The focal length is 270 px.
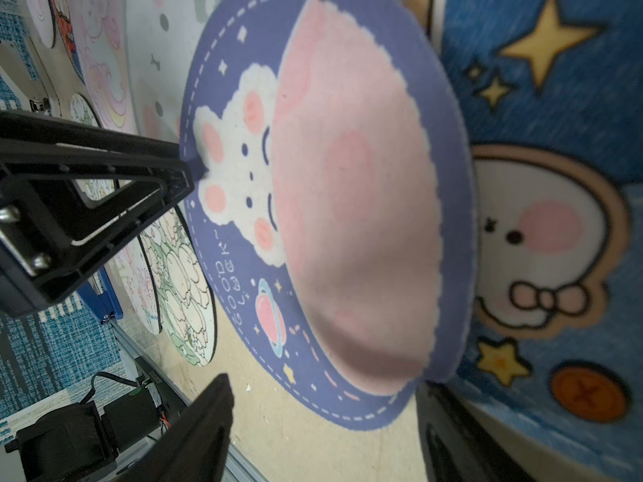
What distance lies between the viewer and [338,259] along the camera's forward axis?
0.103 m

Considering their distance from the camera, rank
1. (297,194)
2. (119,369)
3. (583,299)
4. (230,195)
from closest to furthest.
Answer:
(583,299) < (297,194) < (230,195) < (119,369)

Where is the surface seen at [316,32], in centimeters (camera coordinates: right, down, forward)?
(-0.1, -6.0, 8.3)

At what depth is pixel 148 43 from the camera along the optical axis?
17.2cm

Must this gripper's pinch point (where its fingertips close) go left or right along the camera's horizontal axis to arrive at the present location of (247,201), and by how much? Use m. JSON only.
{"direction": "left", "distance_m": 0.039}

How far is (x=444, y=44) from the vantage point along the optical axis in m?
0.067

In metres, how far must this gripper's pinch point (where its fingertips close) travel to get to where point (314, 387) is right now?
0.049

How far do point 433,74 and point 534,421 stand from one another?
9.1 cm

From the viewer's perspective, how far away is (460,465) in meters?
0.067

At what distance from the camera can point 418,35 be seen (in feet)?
0.221

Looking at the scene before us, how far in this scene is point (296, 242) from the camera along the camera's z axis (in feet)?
0.386

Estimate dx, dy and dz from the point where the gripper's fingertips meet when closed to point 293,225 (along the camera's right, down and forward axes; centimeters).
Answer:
(-1.4, -5.6, 2.1)

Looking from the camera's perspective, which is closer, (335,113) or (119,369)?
(335,113)

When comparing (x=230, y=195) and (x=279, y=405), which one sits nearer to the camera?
(x=230, y=195)

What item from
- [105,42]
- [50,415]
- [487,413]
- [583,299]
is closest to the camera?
[583,299]

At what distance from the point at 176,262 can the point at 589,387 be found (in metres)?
0.257

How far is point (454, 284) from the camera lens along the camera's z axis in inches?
3.02

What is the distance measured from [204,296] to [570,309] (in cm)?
21.3

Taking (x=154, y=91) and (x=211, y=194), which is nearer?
(x=211, y=194)

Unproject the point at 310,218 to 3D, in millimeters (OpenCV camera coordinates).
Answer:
(-4, -8, 107)

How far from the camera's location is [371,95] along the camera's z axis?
77 millimetres

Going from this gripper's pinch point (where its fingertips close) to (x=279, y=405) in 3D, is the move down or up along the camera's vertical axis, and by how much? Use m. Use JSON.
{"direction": "down", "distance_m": 0.048}

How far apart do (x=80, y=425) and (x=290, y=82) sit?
0.476m

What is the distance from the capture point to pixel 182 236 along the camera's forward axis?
20.9 cm

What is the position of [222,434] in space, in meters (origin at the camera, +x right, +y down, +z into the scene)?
(-0.032, 0.058, 0.088)

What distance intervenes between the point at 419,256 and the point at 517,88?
4.4 cm

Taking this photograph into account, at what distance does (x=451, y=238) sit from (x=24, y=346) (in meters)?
0.795
